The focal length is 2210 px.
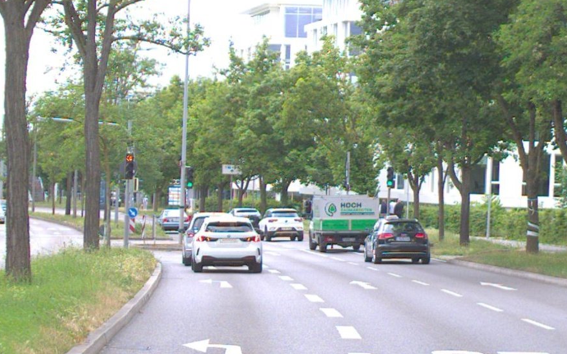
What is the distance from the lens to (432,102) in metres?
70.2

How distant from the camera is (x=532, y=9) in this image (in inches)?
2319

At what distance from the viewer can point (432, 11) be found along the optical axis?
68.9m

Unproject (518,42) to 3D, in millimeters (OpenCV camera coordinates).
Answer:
(6499, -3674, 61120)

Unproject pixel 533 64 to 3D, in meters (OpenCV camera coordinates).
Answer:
(6.34, -2.84, 56.16)

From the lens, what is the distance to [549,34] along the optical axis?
5036 centimetres

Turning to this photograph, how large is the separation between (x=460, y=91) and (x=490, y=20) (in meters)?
2.58

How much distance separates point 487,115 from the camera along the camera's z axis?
2713 inches

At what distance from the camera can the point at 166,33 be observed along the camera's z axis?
5706 cm

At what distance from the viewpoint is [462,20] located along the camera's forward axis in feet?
185

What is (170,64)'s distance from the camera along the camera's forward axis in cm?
6769

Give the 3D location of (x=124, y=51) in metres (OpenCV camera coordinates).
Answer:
(-4.08, -3.21, 57.11)

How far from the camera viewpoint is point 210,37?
57.7m
